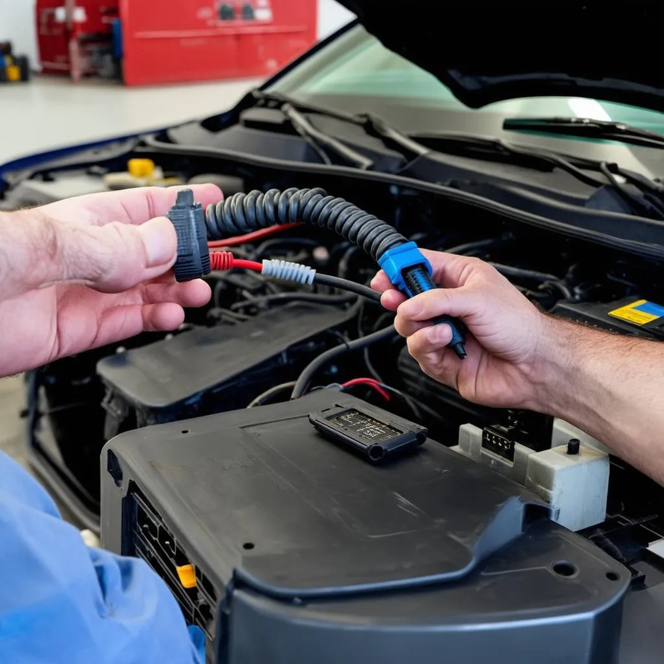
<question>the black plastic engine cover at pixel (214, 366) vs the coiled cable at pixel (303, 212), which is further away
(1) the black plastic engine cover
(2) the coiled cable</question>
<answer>1</answer>
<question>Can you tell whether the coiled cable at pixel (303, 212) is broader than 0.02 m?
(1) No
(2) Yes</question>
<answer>2</answer>
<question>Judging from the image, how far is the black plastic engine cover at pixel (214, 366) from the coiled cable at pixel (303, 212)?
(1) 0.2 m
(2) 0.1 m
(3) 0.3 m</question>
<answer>3</answer>
